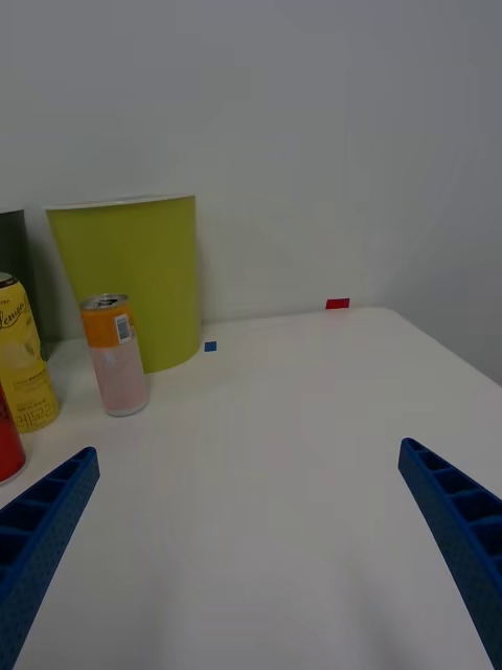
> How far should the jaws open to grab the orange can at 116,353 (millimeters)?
50
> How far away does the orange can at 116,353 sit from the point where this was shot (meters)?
0.441
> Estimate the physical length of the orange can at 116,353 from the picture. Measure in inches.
5.5
